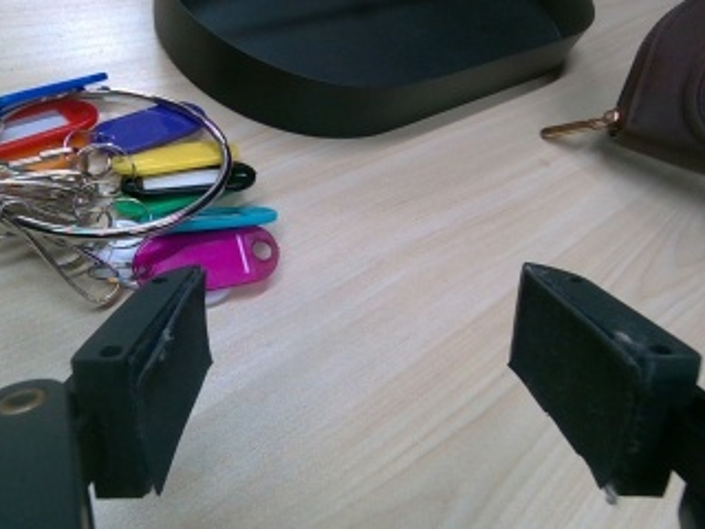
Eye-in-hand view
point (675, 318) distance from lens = 23 centimeters
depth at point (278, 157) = 20 centimeters
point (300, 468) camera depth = 14 centimeters
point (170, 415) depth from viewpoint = 8 centimeters
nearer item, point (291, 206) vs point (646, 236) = point (291, 206)
